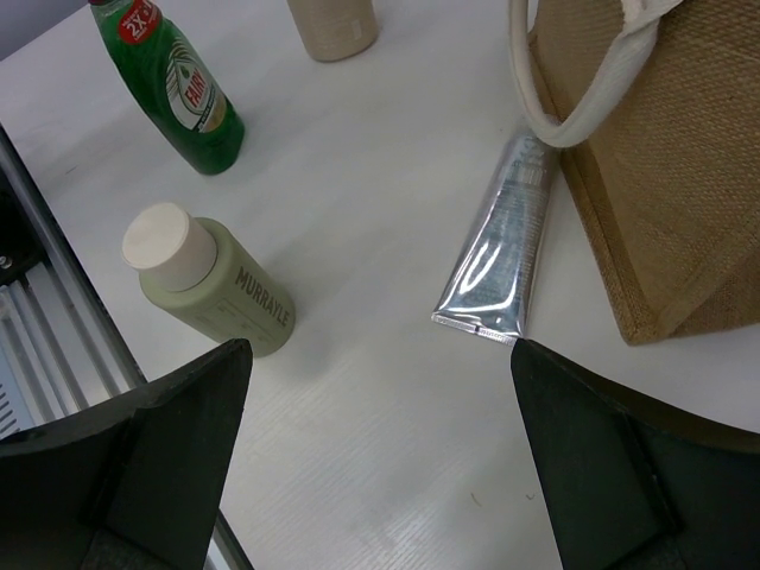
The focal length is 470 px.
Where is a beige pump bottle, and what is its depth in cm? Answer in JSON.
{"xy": [336, 29], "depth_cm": 49.2}
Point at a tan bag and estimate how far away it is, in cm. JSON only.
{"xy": [663, 177], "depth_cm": 25.6}
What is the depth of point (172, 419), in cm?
9.7
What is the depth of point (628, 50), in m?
0.20
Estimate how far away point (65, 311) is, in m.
0.46
